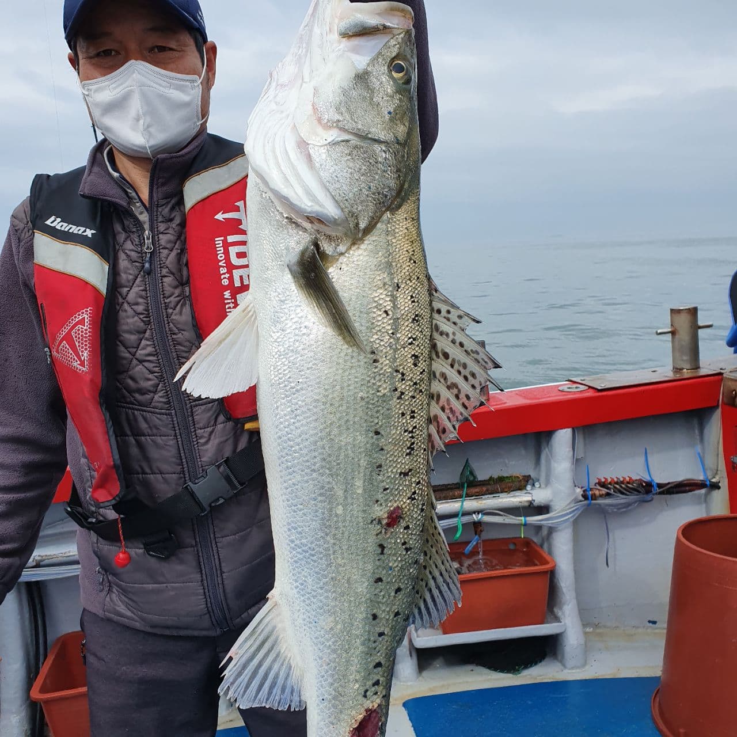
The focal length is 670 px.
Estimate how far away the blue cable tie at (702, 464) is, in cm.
386.7
